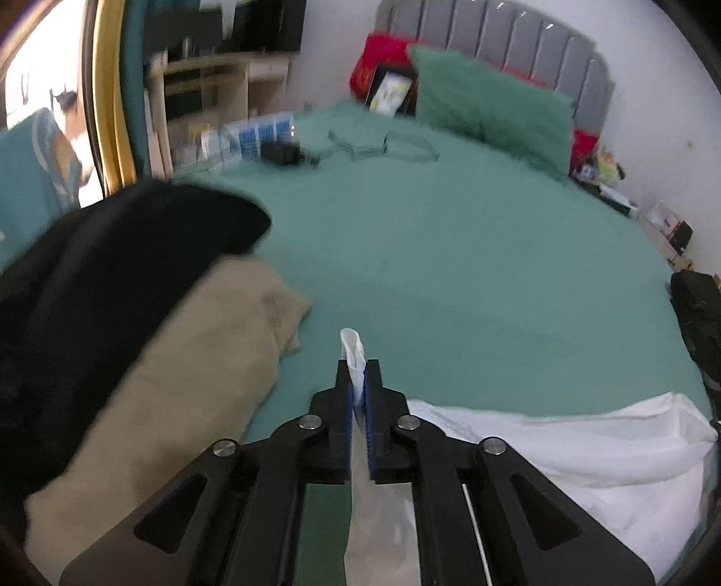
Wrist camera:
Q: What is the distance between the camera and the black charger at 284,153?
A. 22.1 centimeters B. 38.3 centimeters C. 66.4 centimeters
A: B.
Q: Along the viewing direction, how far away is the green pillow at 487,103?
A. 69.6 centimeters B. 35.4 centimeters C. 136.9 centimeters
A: A.
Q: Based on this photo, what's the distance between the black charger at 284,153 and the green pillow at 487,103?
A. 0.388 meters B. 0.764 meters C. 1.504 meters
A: B.
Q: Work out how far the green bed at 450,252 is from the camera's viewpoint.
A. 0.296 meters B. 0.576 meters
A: A.
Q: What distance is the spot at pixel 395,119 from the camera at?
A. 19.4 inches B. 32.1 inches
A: B.
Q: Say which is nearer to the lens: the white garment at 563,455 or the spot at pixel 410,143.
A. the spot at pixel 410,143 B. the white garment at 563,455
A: B.
